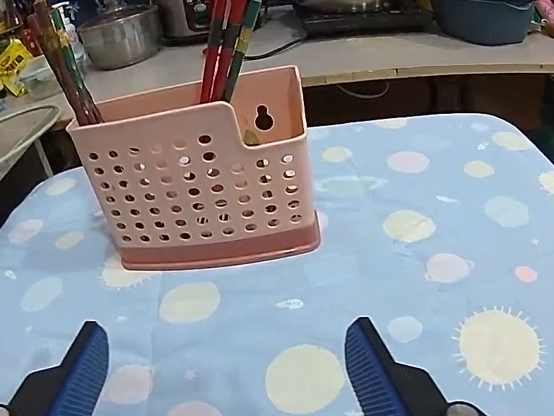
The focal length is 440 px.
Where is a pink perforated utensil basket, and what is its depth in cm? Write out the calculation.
Position in the image: (186, 195)
Endpoints: (94, 192), (307, 157)
Apparent span = √((307 − 94)² + (192 − 157)²) = 216 px
True span ≈ 18.0 cm
Depth = focal length × true span ÷ apparent span = 440 × 18.0 ÷ 216 = 36.7 cm
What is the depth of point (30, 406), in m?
0.077
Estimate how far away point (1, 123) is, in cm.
69.5
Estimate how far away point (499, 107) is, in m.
0.753
